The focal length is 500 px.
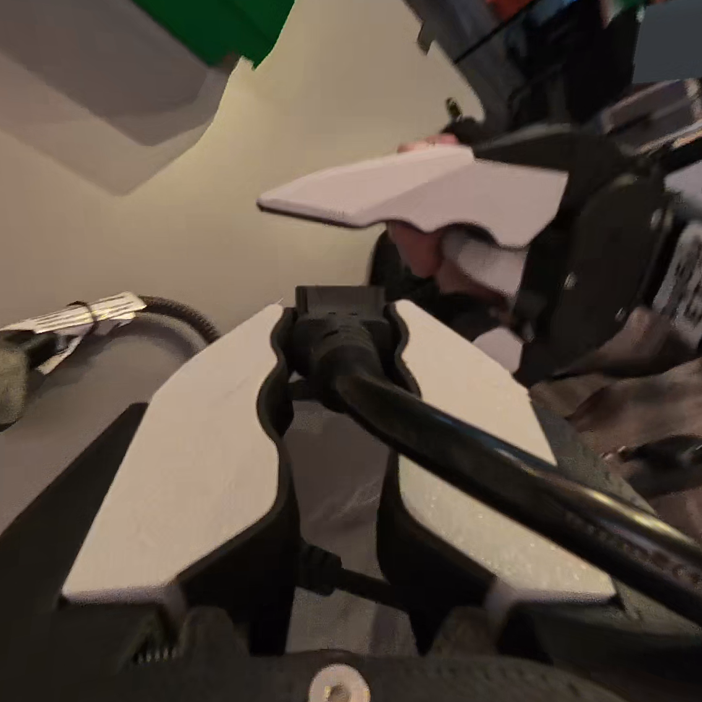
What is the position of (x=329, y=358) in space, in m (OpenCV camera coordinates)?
(-0.004, 0.002, 0.099)

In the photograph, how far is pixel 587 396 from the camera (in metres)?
0.38

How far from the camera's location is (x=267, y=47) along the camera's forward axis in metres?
0.32

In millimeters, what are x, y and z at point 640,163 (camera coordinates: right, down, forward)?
(102, -66, 177)

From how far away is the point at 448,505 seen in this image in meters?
0.07

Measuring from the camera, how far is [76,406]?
229mm

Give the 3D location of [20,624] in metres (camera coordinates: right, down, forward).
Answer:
(-0.039, 0.032, 0.058)

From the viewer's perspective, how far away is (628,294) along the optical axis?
0.20 meters

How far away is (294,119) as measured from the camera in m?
0.39

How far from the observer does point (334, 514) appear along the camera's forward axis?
322mm

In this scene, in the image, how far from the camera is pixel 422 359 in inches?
4.09

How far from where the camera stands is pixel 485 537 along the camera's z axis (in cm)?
6.9
